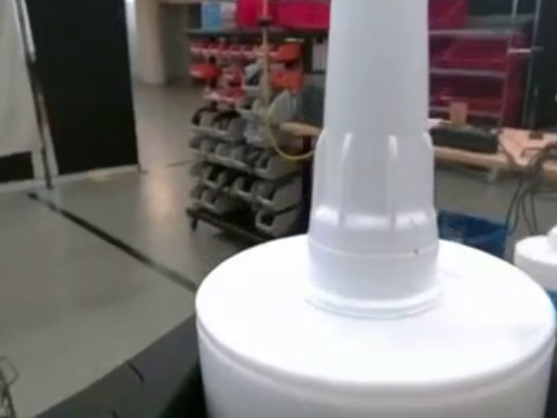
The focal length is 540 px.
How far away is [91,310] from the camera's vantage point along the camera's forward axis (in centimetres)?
254.8

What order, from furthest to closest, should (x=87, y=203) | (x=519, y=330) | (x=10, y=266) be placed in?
(x=87, y=203)
(x=10, y=266)
(x=519, y=330)

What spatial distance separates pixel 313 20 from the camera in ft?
8.84

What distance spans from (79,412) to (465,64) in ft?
16.07

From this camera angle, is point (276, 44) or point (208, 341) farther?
point (276, 44)

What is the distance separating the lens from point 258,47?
9.149ft

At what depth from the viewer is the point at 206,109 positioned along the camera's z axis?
329.4 centimetres

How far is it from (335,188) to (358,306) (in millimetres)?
16

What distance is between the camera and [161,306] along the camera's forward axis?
2551 millimetres

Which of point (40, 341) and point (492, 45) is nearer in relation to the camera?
point (40, 341)

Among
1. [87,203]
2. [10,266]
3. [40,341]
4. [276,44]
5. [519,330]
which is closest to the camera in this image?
[519,330]

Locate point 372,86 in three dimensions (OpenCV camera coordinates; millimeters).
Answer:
(12, -16, 69)

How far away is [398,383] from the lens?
0.06 metres

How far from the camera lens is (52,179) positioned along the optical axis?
470.1cm

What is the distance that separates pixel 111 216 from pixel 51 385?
1957 mm

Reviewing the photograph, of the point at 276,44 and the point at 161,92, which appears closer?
the point at 276,44

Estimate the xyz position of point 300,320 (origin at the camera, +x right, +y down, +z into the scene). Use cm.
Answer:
(0.3, 1.5, 7.1)

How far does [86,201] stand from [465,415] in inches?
173.26

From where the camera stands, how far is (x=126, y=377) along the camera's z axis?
71 mm

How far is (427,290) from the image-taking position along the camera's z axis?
72 millimetres

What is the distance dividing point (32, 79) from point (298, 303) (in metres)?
4.93

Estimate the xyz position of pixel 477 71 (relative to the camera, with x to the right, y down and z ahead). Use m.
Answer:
(1.657, -1.145, 4.450)
